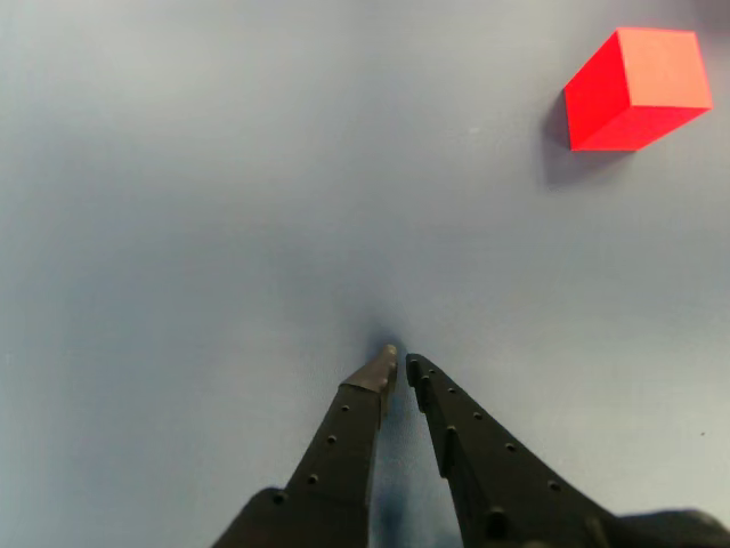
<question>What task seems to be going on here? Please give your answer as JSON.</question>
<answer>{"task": "possibly reaching for the red block to pick it up", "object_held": null}</answer>
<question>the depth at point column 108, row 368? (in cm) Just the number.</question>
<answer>14.7</answer>
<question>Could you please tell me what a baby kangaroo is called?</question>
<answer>A joey.</answer>
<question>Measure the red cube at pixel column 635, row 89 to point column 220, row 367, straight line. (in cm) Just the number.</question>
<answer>21.6</answer>
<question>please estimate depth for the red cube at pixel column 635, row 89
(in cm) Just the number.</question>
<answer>10.6</answer>
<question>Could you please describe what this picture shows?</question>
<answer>The picture shows the two dark tips of a gripper above a plain grey surface, with a bright red block resting near the top right.</answer>
